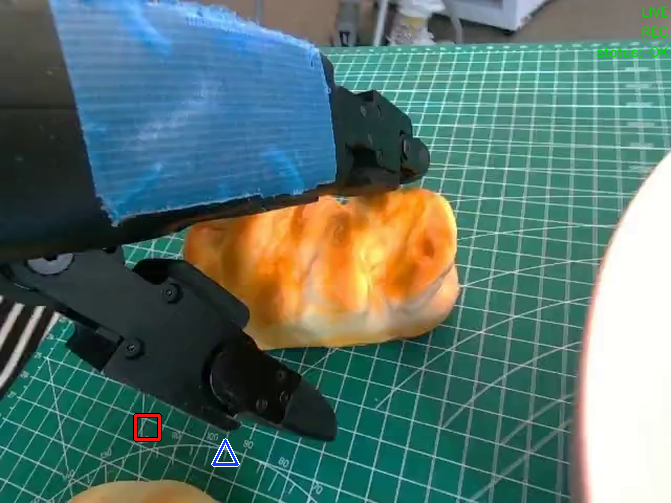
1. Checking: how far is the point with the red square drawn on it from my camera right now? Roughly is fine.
17 cm
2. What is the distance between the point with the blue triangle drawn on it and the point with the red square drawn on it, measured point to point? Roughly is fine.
4 cm
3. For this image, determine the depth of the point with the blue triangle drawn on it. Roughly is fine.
16 cm
